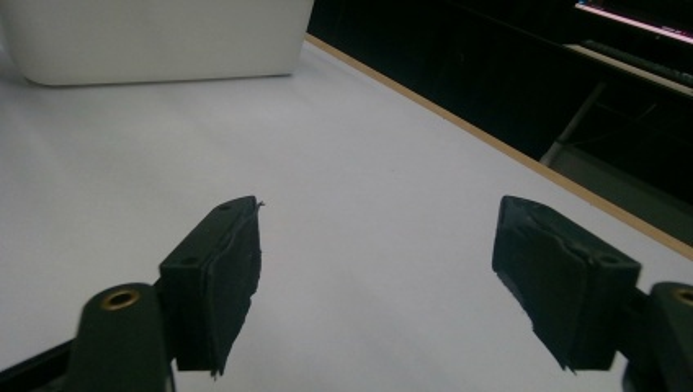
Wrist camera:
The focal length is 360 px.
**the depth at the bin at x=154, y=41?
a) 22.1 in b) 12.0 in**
b)

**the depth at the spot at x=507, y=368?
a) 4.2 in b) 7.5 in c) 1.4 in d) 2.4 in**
b)

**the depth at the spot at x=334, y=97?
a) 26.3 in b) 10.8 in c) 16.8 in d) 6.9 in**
c)

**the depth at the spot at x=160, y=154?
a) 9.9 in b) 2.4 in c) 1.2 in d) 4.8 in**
a)

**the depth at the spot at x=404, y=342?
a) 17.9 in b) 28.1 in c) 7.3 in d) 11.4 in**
c)

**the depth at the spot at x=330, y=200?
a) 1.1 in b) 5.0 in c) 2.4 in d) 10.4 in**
d)

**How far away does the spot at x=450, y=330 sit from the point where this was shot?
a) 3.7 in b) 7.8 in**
b)

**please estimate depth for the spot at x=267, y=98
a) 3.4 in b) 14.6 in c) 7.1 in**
b)

